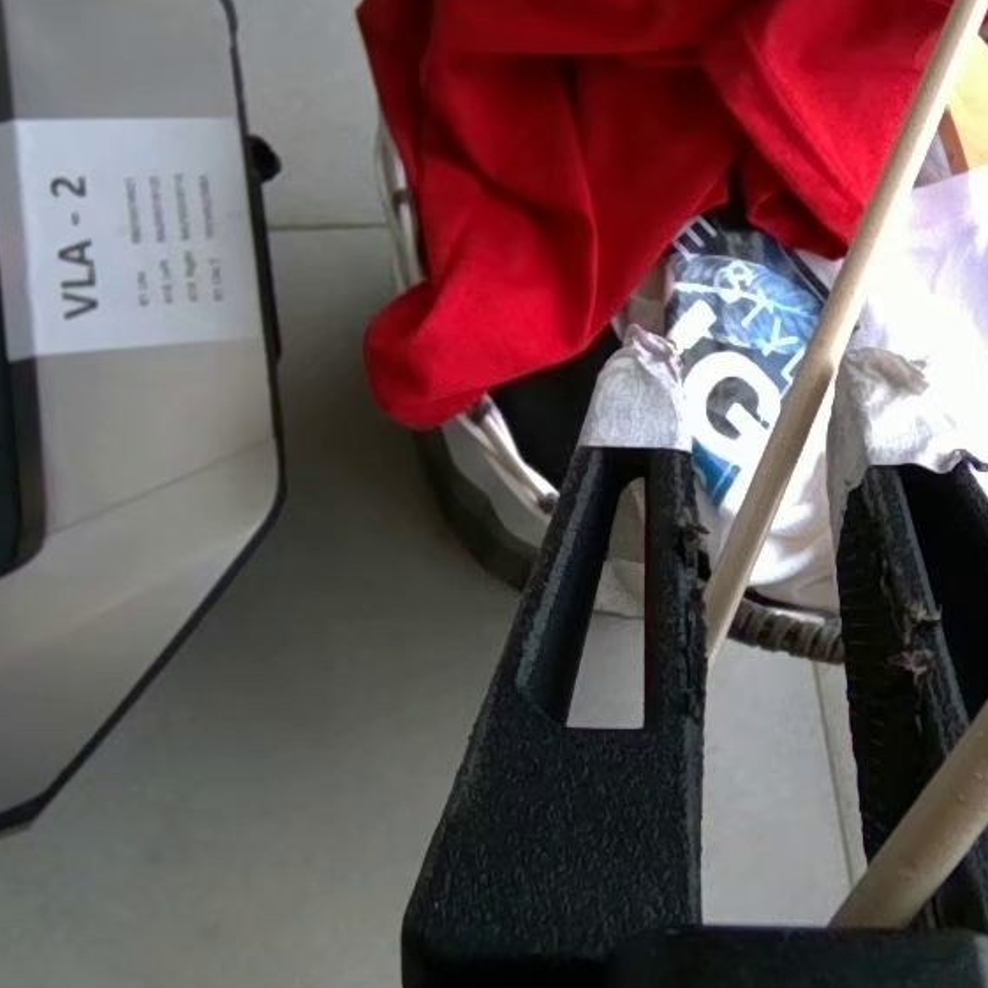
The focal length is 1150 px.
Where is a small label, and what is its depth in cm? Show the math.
Location: (122, 194)
Endpoints: (116, 120), (135, 346)
Span in pixels = √((135 - 116)² + (346 - 120)²) = 227 px
Actual span ≈ 10.0 cm
Distance from the camera = focal length × actual span / span in pixels = 1150 × 10.0 / 227 = 50.7 cm
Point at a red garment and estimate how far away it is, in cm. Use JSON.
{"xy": [654, 13], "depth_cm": 40.3}
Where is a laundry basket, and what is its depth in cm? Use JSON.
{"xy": [497, 471], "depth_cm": 43.5}
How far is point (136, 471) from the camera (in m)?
0.472
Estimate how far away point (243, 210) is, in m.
0.506
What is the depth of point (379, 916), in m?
0.699
